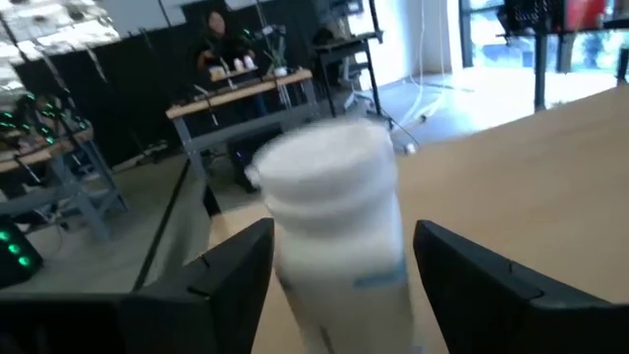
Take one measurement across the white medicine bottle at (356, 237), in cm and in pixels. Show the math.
Actual size ≈ 3.8 cm
Edges: (275, 246), (402, 232)
Size in pixels = √((402 − 275)² + (246 − 232)²) = 128 px
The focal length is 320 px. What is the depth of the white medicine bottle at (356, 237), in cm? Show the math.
Distance = focal length × actual size / size in pixels = 320 × 3.8 / 128 = 9.5 cm
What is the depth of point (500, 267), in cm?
7.0
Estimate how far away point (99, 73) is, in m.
2.995
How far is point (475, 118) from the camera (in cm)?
238.3
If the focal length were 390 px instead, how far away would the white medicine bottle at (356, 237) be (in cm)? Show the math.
Distance = focal length × actual size / size in pixels = 390 × 3.8 / 128 = 11.6 cm
